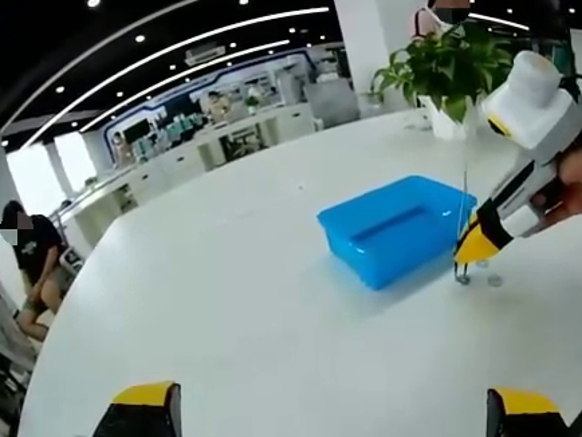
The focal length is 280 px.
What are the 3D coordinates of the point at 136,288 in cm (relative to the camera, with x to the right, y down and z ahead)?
(-29.5, 12.0, 46.1)

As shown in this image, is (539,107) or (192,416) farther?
(192,416)

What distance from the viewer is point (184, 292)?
1.304 ft

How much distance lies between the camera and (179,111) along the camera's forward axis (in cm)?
468.2

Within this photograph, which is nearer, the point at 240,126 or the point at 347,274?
the point at 347,274

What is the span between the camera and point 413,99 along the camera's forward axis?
0.688 meters

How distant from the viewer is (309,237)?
1.392ft

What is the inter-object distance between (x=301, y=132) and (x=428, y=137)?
203.6 centimetres

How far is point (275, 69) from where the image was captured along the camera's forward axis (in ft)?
16.162

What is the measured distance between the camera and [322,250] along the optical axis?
386 millimetres

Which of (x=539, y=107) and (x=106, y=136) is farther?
(x=106, y=136)

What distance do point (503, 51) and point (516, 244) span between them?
574mm

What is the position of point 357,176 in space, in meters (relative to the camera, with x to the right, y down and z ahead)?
(0.140, -0.092, 0.592)

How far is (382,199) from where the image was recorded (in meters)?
0.377

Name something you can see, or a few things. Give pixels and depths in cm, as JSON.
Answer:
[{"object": "potted plant", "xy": [449, 66], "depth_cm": 49.9}]

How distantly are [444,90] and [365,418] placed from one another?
0.707 meters

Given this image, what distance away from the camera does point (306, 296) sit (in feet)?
1.024

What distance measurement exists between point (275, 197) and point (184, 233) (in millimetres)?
219
